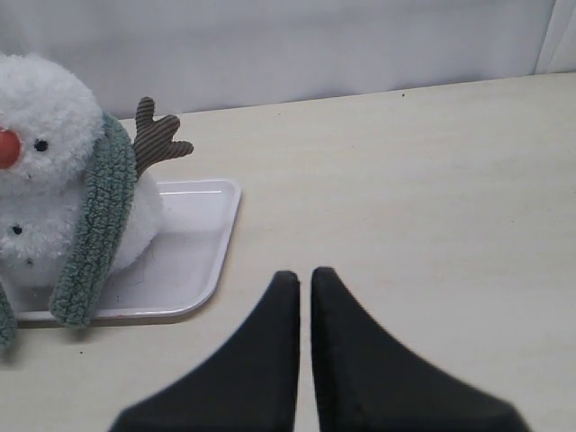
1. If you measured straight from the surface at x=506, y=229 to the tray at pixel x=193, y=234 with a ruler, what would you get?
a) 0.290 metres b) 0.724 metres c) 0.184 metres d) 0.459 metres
a)
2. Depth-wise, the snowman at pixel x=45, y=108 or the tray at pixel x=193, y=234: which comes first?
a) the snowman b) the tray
a)
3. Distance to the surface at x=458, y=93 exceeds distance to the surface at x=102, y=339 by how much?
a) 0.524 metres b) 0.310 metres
b)
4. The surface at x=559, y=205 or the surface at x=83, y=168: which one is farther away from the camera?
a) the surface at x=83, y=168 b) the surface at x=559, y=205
b)
